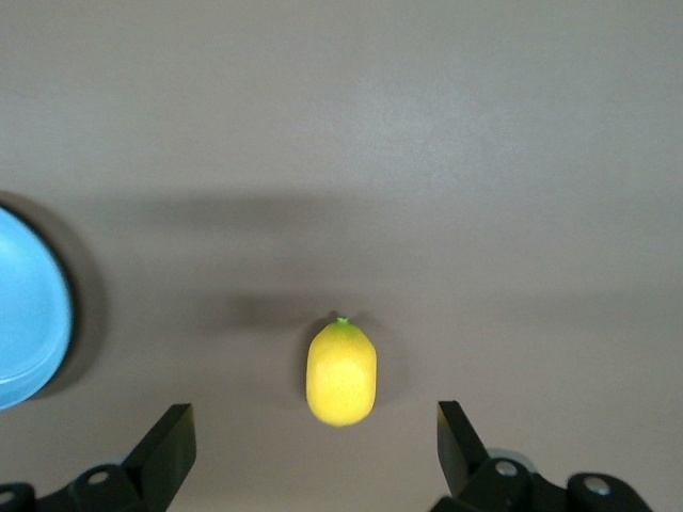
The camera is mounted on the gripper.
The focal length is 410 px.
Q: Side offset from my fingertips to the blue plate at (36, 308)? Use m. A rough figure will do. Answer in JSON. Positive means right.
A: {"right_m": -0.25}
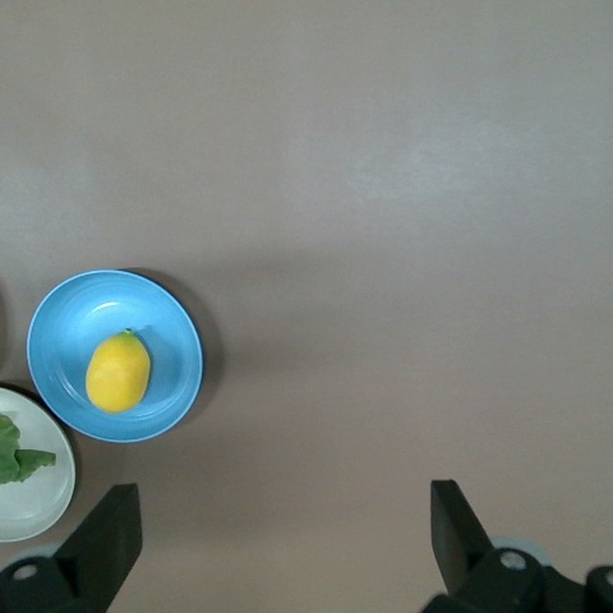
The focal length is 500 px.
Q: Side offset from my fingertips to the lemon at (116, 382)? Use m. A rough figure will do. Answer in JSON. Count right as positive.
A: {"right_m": -0.19}
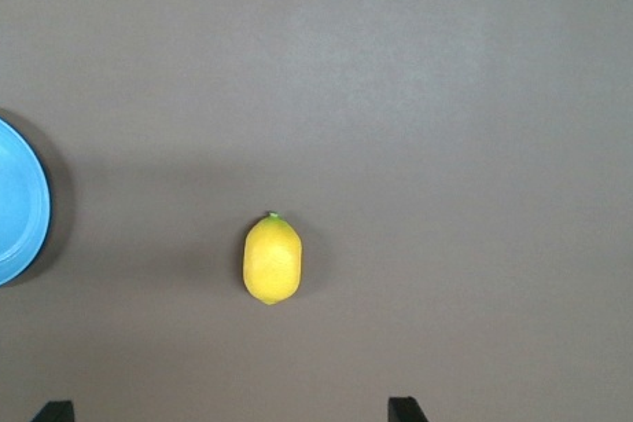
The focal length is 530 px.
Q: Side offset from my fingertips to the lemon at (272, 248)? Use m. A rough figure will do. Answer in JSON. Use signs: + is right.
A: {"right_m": 0.02}
